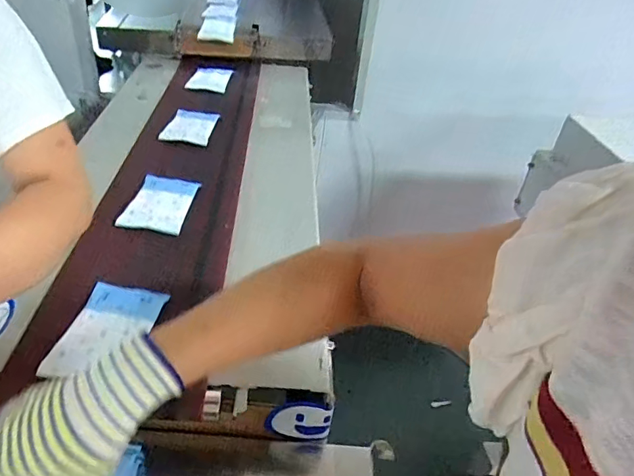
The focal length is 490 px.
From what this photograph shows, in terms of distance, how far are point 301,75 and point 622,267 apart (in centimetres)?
112.3

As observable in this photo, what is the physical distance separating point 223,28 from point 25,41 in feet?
2.637

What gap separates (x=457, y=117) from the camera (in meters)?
1.527

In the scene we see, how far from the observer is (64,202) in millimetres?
475

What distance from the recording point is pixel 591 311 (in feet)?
0.702

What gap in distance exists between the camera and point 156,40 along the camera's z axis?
3.914 feet

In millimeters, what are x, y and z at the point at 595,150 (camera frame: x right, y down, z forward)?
(610, -192, 1125)

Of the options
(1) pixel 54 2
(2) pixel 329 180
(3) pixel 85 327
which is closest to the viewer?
(3) pixel 85 327

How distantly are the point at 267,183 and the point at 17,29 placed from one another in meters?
0.836

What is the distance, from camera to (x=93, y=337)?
47.5cm

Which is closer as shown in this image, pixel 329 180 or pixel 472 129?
pixel 329 180

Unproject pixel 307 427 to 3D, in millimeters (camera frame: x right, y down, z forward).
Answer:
(-11, 201, 517)

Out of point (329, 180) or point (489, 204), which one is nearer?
point (329, 180)

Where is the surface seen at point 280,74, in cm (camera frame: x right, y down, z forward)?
(-9.2, -40.9, 121.4)

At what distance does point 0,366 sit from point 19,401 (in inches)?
6.54

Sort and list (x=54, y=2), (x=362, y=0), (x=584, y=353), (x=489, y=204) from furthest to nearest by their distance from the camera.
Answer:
(x=489, y=204)
(x=362, y=0)
(x=54, y=2)
(x=584, y=353)

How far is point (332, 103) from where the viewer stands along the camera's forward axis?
142.5 cm

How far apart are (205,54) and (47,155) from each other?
30.70 inches

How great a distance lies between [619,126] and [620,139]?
0.032m

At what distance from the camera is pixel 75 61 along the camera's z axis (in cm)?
119.1

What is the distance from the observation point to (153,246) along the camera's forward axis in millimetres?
634

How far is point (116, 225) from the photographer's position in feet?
2.105

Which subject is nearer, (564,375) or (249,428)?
(564,375)
